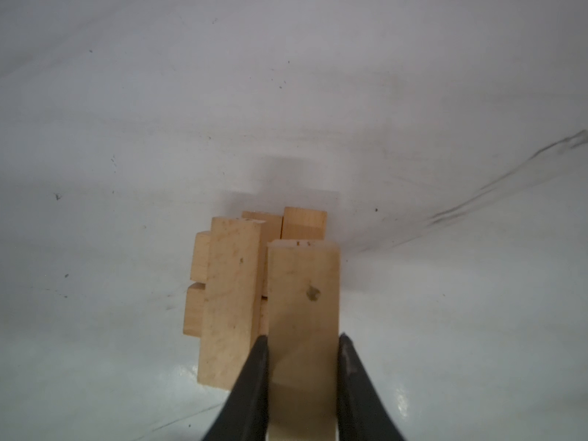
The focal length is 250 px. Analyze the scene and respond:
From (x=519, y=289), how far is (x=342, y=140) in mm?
129

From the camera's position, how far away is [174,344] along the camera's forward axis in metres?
0.171

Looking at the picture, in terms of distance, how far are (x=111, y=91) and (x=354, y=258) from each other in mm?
192

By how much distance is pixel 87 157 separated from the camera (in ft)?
0.568

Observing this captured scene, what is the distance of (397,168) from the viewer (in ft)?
0.474

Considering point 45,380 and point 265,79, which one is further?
point 45,380

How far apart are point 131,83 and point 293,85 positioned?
0.111m

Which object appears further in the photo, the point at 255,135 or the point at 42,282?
the point at 42,282

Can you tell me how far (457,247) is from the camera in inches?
5.59

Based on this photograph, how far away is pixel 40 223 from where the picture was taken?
0.181m

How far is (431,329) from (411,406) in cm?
4.5

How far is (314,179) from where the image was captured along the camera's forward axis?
15.2cm

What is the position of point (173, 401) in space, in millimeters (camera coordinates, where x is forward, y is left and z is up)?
(173, 80, -113)

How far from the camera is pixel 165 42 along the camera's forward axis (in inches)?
6.36

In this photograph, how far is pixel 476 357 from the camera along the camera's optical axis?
0.143 m

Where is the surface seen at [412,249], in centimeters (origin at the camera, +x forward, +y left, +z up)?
(14.6, -7.1, -1.6)

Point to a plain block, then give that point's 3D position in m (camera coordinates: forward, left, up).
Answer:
(304, 298), at (0.086, -0.004, -0.025)

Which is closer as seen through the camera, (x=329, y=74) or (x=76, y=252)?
(x=329, y=74)
